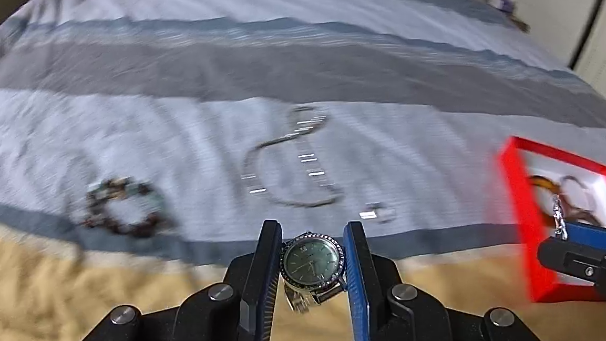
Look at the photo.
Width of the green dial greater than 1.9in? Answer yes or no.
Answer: no
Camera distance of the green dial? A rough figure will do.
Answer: 4in
